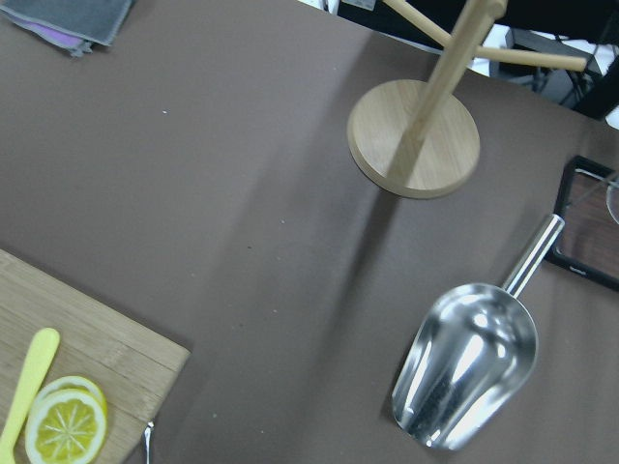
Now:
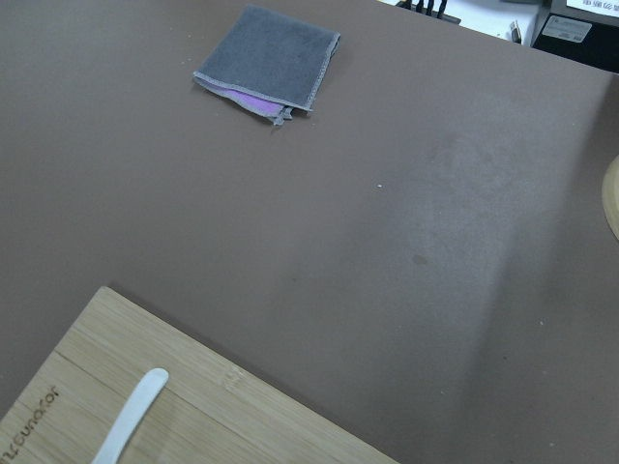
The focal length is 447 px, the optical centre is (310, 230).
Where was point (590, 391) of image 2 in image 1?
[313, 271]
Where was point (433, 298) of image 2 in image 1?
[198, 202]
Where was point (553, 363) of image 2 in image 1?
[287, 251]
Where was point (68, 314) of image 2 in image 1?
out of view
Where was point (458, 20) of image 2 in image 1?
out of view
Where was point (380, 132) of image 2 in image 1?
[171, 68]
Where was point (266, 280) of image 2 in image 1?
[50, 188]
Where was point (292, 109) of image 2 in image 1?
[92, 44]
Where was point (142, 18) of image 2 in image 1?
out of view
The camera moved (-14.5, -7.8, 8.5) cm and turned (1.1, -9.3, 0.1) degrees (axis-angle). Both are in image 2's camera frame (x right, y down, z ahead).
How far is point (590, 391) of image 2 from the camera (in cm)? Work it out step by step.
In image 1: (313, 271)
Lens distortion: small
With the camera's turn undone = (313, 271) rotated by (-1.1, 9.3, -0.1) degrees = (386, 280)
Parallax in x = 386 - 590 = -204 px
Pixels from centre = 386 - 310 = 76 px
Depth = (focal length * move right - pixels from centre * move ahead) / parallax = (447 * (-14.5) - 76 * 8.5) / (-204) = (-6481.5 - 646) / (-204) = -7127.5 / (-204) = 34.9 cm
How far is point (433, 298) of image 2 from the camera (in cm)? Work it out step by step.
In image 1: (198, 202)
Lens distortion: small
With the camera's turn undone = (198, 202) rotated by (-1.1, 9.3, -0.1) degrees = (273, 211)
Parallax in x = 273 - 433 = -160 px
Pixels from centre = 273 - 310 = -37 px
Depth = (focal length * move right - pixels from centre * move ahead) / parallax = (447 * (-14.5) - (-37) * 8.5) / (-160) = (-6481.5 - (-314.5)) / (-160) = -6167 / (-160) = 38.5 cm
